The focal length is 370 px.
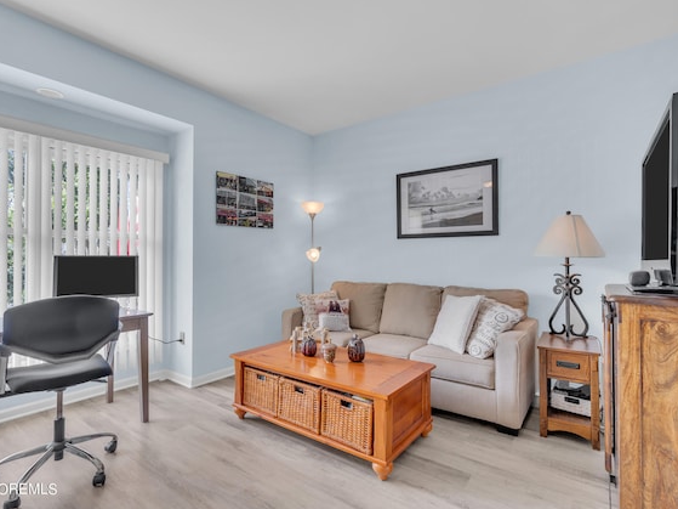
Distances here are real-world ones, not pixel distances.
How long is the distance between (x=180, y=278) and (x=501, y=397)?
274cm

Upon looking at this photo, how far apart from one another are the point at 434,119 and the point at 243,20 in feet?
6.53

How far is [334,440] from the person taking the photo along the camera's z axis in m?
2.09

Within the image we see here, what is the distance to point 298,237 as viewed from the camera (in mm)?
4264

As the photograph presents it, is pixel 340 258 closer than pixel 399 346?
No

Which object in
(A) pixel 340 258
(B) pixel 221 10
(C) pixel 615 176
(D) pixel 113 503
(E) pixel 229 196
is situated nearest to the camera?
(D) pixel 113 503

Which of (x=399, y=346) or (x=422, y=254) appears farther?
(x=422, y=254)

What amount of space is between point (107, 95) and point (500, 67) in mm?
2954

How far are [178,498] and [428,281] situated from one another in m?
2.62

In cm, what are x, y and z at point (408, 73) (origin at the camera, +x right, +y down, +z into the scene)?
(55, -145, 298)

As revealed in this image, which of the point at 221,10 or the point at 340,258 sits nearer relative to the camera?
the point at 221,10

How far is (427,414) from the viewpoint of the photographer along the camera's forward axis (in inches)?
92.8

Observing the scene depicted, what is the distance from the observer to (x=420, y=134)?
3.64 metres

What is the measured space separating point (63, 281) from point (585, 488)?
130 inches

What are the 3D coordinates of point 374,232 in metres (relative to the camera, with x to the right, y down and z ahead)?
(0.37, -0.23, 3.95)

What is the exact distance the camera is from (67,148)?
2.69m

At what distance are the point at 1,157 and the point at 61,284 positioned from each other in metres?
0.94

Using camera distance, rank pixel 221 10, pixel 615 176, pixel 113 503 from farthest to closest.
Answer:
pixel 615 176 → pixel 221 10 → pixel 113 503

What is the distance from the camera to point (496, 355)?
7.95 ft

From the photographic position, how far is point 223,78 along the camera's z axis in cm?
302

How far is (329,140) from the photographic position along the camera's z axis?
432 cm

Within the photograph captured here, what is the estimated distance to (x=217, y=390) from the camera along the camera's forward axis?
312cm

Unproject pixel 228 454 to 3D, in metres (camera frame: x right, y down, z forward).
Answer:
(-0.64, 1.16, 2.10)
